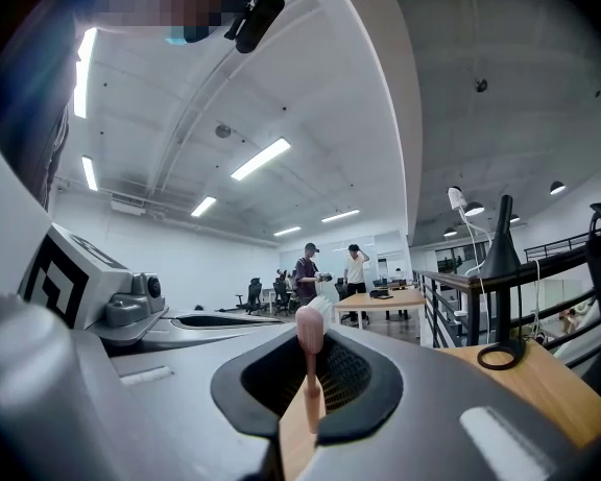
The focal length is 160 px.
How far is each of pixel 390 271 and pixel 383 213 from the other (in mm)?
1967

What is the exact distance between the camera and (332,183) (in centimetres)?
428.3

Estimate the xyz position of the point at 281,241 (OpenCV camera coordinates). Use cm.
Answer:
(-80.2, 4.5, 654.0)

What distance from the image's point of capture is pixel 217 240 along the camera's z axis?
5.385 m

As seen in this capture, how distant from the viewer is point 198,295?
4.424 metres

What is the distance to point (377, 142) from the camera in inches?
109.24

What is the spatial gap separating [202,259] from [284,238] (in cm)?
315.8

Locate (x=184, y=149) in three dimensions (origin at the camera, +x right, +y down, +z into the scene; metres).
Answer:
(-2.403, -1.858, 2.634)

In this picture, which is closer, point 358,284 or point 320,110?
point 320,110

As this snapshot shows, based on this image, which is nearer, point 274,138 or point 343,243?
point 274,138

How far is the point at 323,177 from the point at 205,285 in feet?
16.035

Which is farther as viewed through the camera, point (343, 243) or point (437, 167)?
point (343, 243)

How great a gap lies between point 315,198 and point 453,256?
5728mm

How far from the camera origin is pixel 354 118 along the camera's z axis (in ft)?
7.507

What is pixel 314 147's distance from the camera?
118.38 inches

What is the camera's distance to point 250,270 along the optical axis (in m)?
5.837

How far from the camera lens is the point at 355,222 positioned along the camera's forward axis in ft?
17.484
